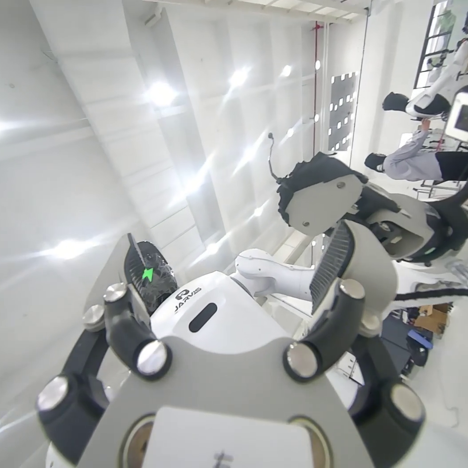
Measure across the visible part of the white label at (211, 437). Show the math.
Real span ≈ 3.9 cm
Opposite edges: (150, 437), (309, 437)
Apparent span = 309 − 150 = 159 px
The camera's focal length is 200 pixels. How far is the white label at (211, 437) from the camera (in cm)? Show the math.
Distance = focal length × real span ÷ apparent span = 200 × 3.9 ÷ 159 = 4.9 cm
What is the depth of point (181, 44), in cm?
285.1
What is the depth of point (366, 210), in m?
0.169
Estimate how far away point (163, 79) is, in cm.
284.5
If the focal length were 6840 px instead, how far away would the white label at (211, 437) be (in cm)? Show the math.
Distance = focal length × real span ÷ apparent span = 6840 × 3.9 ÷ 159 = 167.8 cm
